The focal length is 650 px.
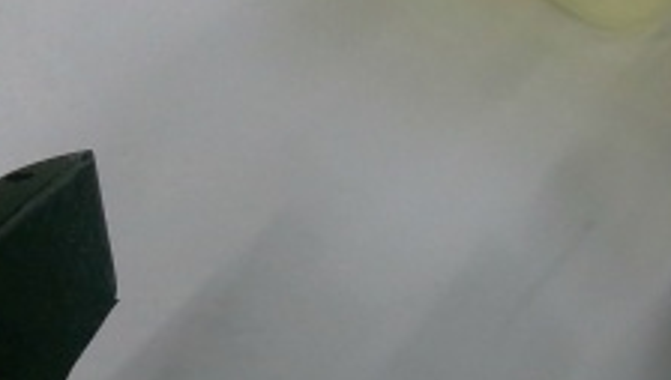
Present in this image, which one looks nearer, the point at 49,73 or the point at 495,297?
the point at 495,297

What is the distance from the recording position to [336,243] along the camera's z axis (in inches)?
5.13

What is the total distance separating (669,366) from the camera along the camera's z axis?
0.386ft

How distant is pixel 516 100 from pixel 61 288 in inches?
3.95

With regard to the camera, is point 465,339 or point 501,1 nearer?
point 465,339

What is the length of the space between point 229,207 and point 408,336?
4.5cm

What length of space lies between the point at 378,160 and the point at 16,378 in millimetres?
83

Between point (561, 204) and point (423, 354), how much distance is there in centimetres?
4.2

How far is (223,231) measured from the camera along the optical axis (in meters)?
0.132

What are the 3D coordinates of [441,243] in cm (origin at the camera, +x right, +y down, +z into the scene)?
(2.1, 1.1, 12.9)

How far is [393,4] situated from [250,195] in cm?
5.7

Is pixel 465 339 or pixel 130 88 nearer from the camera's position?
pixel 465 339

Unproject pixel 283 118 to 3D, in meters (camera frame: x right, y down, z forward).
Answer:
(-0.011, -0.016, 0.142)

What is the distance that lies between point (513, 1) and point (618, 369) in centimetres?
8.5

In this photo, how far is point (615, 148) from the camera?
13.6cm

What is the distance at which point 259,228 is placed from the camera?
132 mm

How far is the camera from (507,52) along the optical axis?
0.146m

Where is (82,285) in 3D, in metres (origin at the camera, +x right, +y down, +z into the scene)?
(-0.033, 0.013, 0.086)

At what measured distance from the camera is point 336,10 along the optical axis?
15.3 centimetres

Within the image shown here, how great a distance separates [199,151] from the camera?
5.50 inches

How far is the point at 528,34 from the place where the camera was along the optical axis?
148 millimetres
